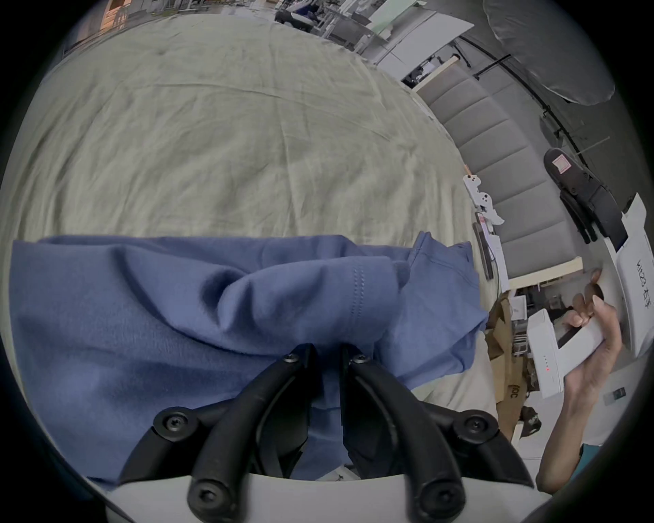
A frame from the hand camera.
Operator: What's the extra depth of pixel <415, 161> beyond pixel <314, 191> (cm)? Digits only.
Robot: 15.3
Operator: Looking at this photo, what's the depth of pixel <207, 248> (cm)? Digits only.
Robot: 10.0
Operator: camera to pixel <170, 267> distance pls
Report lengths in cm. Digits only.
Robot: 8.4
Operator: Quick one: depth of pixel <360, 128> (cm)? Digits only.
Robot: 23.7
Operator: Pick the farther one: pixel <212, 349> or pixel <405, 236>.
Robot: pixel <405, 236>
